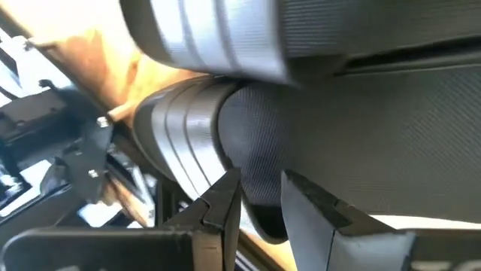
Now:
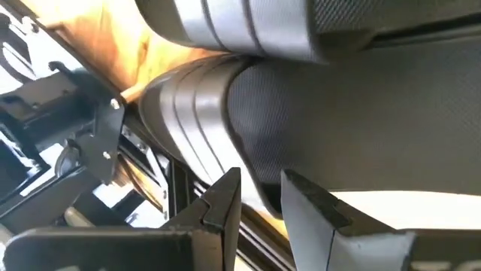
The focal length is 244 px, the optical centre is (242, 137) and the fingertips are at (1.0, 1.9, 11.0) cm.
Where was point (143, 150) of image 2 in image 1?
[130, 169]
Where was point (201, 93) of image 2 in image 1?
[193, 112]
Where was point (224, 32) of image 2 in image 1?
[206, 55]
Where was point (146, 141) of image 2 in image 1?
[134, 159]
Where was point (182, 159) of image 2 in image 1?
[172, 176]
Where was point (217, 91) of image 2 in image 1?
[209, 110]
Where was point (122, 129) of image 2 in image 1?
[109, 147]
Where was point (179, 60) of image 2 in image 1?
[168, 80]
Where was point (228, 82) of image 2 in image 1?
[219, 102]
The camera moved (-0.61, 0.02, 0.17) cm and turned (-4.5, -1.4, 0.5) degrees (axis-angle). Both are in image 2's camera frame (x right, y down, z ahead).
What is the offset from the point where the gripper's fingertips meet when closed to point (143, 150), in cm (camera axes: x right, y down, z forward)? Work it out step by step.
Same point in image 1: (130, 169)
Lens distortion: small
Without the rotation = (130, 169) rotated by (4.5, 1.4, -0.5) degrees = (138, 150)
Shift in x = 138 − 143 = -5 px, too small to triangulate
Depth by eye ≈ 25.9 cm
Right of the camera = (x − centre x) × depth / focal length = (143 − 242) × 25.9 / 244 = -10.5 cm
Down from the camera = (y − centre y) × depth / focal length = (150 − 137) × 25.9 / 244 = 1.4 cm
Offset = (right, down, depth) − fingertips = (-10.5, 1.4, 25.9) − (1.0, 1.9, 11.0) = (-11.5, -0.5, 14.9) cm
Would the fingertips close on that exact spot? no
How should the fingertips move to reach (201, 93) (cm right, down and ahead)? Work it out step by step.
Same point in image 1: (193, 112)
Lens distortion: small
Without the rotation = (193, 112) rotated by (4.5, 1.4, -0.5) degrees = (198, 93)
Shift in x = 198 − 201 = -3 px, too small to triangulate
Depth by eye ≈ 12.3 cm
Right of the camera = (x − centre x) × depth / focal length = (201 − 242) × 12.3 / 244 = -2.1 cm
Down from the camera = (y − centre y) × depth / focal length = (93 − 137) × 12.3 / 244 = -2.2 cm
Offset = (right, down, depth) − fingertips = (-2.1, -2.2, 12.3) − (1.0, 1.9, 11.0) = (-3.1, -4.1, 1.3) cm
Would the fingertips close on that exact spot? no
